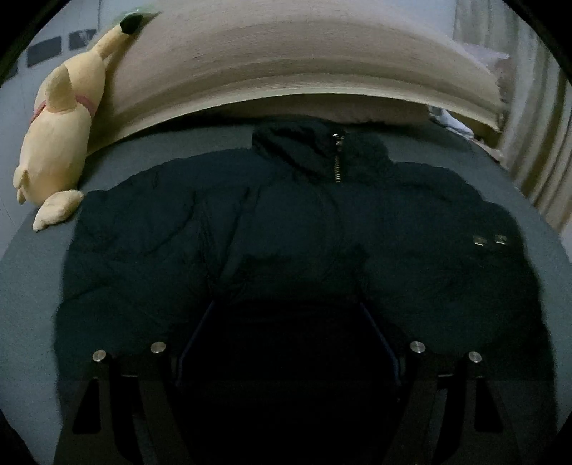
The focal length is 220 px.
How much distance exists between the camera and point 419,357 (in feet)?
0.206

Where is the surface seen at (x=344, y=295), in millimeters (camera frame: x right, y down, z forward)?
(37, 32, 130)

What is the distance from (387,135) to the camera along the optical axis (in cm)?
38.4

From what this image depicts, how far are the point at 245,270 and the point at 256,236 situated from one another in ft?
0.089

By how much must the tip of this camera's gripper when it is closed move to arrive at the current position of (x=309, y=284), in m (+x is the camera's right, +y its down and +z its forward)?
(0.016, -0.010, 0.002)

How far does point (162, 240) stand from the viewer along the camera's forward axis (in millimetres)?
151

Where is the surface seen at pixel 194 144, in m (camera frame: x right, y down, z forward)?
(-0.141, -0.156, 0.298)

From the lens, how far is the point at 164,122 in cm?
34.8

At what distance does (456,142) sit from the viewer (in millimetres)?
487

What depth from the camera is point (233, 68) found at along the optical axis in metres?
0.280

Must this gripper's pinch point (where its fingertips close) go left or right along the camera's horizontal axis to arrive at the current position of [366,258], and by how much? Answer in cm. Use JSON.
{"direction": "right", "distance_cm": 5.7}

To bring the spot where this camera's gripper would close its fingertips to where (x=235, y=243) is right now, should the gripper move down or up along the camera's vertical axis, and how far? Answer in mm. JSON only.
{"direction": "up", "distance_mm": 35}

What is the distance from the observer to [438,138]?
457mm

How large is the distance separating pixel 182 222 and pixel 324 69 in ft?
1.144

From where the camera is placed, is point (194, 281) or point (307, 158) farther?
point (307, 158)

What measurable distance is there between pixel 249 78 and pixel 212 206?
0.288 metres

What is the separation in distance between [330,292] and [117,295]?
5.84 inches

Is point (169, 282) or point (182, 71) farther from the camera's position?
point (182, 71)

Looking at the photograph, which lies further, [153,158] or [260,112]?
[260,112]

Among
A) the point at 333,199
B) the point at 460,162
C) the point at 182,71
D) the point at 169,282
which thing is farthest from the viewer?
the point at 460,162

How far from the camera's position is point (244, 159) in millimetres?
228

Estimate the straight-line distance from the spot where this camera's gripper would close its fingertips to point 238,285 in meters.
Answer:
0.029

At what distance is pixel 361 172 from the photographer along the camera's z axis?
0.690 feet

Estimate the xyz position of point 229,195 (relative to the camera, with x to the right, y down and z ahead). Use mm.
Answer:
(-46, -40, 177)

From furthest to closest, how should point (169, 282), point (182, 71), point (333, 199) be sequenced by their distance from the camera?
point (182, 71), point (333, 199), point (169, 282)

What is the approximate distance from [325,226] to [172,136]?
346mm

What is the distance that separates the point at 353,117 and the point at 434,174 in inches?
9.70
